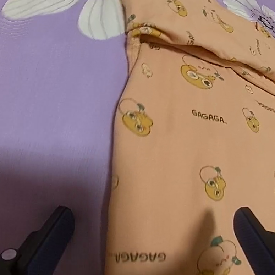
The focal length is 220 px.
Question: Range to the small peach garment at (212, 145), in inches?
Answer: 6.1 in, roughly.

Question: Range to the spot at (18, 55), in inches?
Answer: 5.2 in, roughly.

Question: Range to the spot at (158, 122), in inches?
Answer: 5.6 in, roughly.

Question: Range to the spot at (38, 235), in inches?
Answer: 3.1 in, roughly.

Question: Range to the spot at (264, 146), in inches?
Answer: 7.1 in, roughly.

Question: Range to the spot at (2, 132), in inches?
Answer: 4.3 in, roughly.

